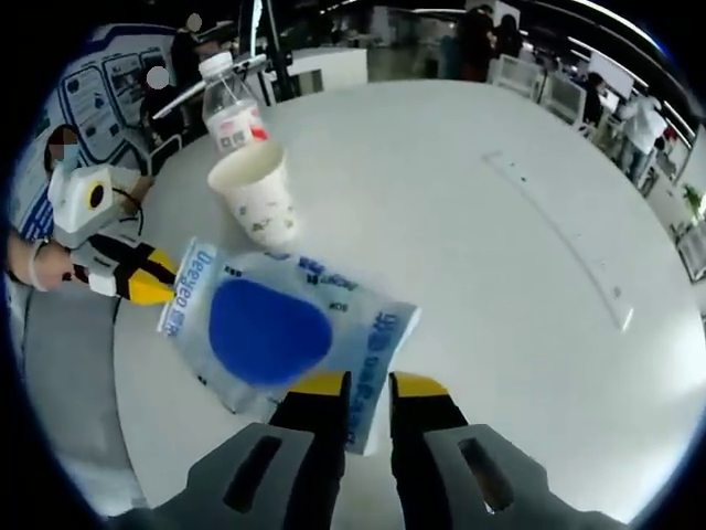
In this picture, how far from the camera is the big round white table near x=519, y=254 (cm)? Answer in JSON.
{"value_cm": 19}
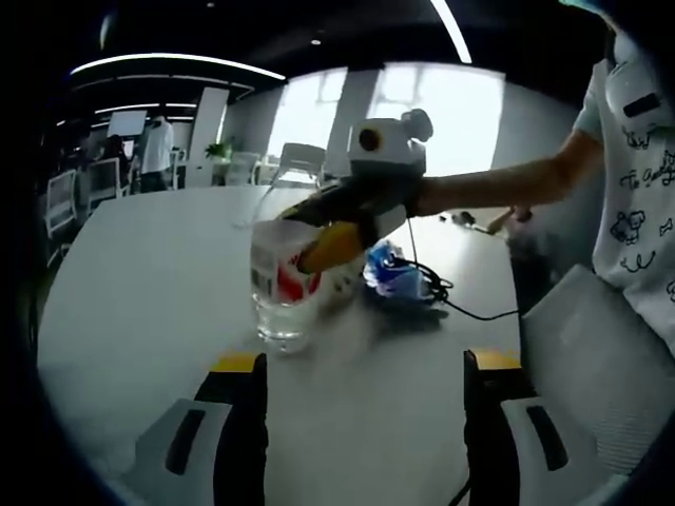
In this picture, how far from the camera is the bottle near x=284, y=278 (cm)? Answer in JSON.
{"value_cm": 15}
